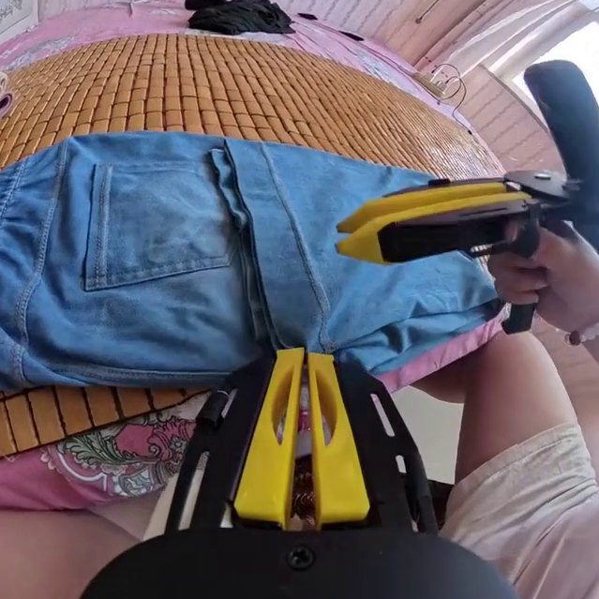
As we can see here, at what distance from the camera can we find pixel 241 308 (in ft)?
0.639

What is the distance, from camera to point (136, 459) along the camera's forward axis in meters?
0.149

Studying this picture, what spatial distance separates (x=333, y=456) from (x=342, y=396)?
0.025 m

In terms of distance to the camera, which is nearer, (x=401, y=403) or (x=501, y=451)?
(x=501, y=451)

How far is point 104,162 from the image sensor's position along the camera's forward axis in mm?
196

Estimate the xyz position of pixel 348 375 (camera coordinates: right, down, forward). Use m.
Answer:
(0.020, 0.030, 0.101)

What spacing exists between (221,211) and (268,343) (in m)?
0.128

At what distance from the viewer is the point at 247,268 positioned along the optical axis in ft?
0.687

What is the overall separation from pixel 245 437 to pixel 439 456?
113.3cm

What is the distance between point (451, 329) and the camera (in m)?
0.277

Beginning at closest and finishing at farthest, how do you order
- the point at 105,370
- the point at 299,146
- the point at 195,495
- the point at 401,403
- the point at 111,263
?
the point at 195,495 < the point at 105,370 < the point at 111,263 < the point at 299,146 < the point at 401,403

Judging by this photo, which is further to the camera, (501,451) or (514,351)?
(514,351)

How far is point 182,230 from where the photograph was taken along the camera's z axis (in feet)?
0.665

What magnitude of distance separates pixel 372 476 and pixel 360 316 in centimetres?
17.5

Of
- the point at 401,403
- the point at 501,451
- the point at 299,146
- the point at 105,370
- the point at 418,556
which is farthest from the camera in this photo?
the point at 401,403

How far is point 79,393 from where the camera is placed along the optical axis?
0.456 feet

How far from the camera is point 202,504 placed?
5.1cm

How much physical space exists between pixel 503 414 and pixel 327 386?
33.2cm

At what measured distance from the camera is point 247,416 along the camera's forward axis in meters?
0.080

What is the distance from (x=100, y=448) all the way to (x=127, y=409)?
3.9cm

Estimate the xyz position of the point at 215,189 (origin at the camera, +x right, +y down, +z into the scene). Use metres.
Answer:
(-0.079, -0.105, 0.236)

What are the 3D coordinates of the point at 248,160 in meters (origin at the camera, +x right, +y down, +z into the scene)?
(-0.054, -0.149, 0.265)

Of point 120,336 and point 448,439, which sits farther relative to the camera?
point 448,439
